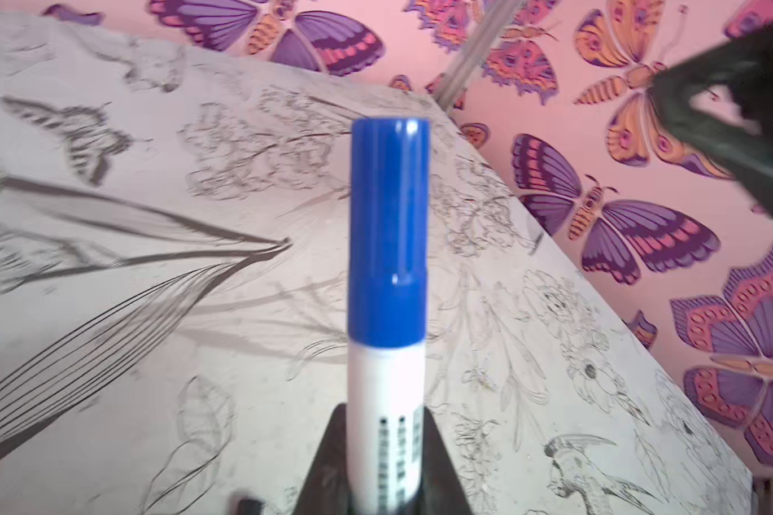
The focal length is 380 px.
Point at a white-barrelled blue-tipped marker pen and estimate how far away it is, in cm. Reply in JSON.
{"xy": [369, 427], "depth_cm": 6.4}
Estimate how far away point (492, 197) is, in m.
0.604
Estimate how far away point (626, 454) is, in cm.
37.9
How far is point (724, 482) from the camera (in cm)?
43.4
